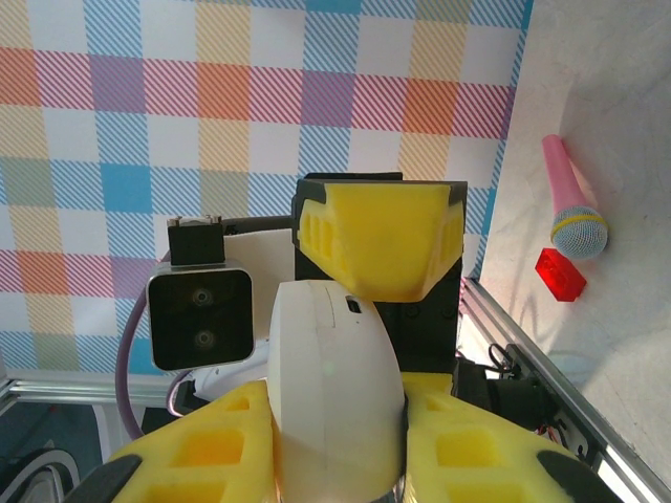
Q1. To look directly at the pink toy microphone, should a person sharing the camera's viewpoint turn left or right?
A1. Right

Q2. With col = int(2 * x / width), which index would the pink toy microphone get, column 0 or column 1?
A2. Column 1

